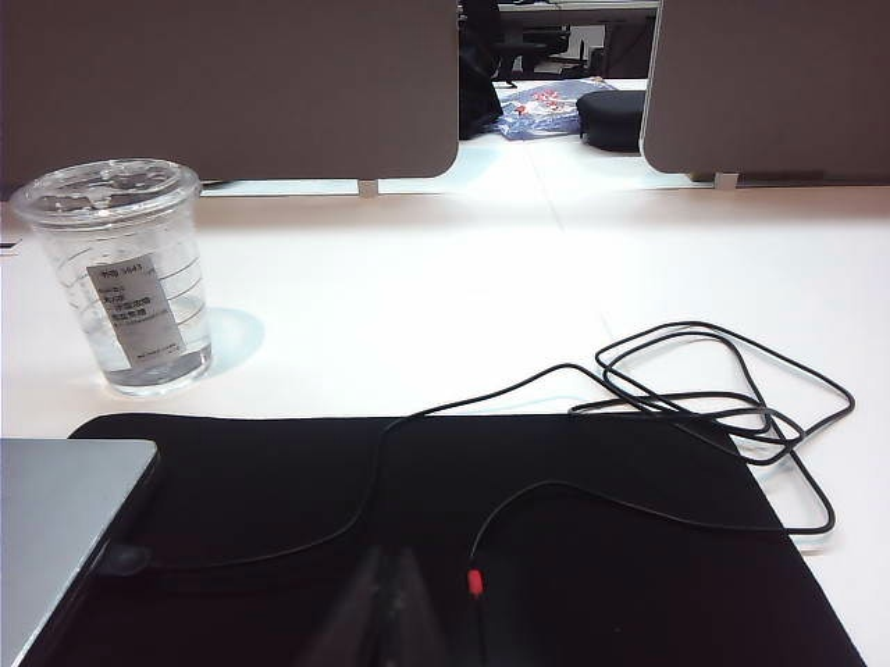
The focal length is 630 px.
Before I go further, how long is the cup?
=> 0.137m
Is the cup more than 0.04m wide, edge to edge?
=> yep
